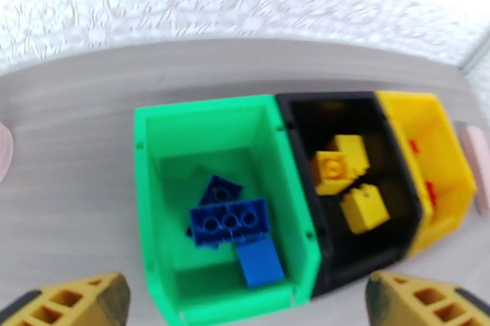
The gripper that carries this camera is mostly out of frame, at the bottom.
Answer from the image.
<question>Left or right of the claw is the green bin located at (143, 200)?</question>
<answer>left</answer>
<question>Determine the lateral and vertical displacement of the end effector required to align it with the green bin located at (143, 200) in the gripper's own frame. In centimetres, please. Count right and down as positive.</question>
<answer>-7.1, 2.2</answer>
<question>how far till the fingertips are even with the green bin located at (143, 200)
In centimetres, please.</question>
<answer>9.0</answer>
